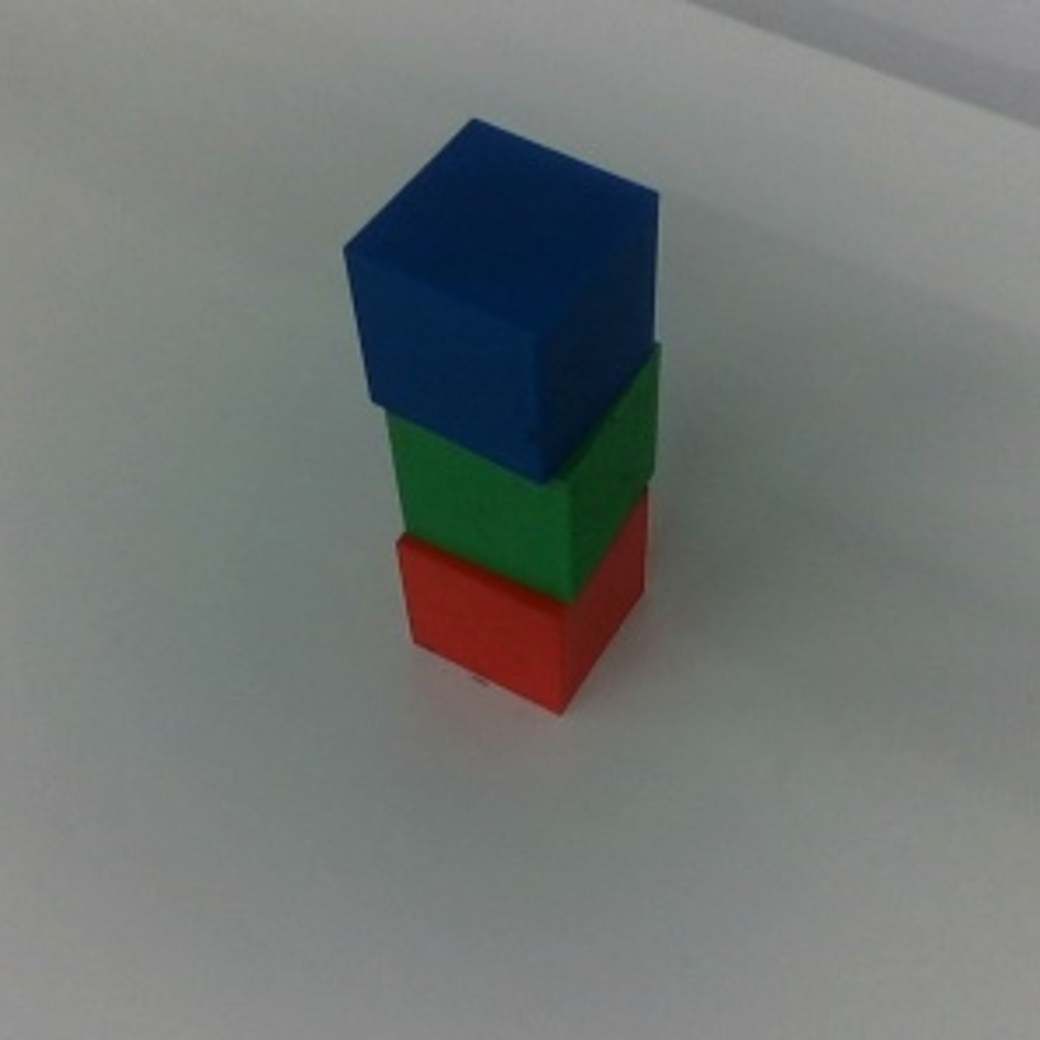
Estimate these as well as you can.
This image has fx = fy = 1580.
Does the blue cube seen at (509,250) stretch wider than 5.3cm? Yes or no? Yes.
